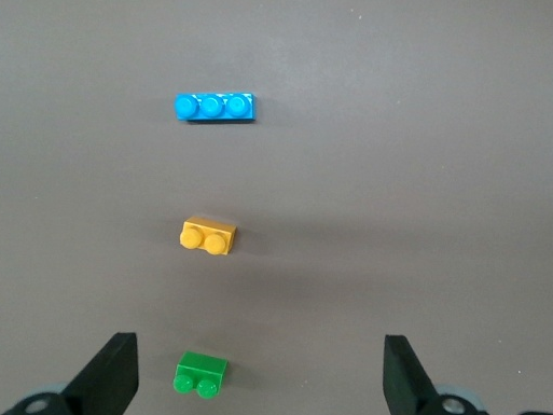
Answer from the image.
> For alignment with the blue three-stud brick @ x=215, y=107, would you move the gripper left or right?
left
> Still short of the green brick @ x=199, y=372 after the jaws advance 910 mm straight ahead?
no
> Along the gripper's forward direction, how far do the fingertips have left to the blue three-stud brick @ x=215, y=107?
roughly 35.4 cm
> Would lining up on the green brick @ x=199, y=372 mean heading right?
no
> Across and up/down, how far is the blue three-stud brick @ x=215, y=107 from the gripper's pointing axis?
8.0 cm left, 12.7 cm up
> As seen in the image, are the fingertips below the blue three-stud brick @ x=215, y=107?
yes
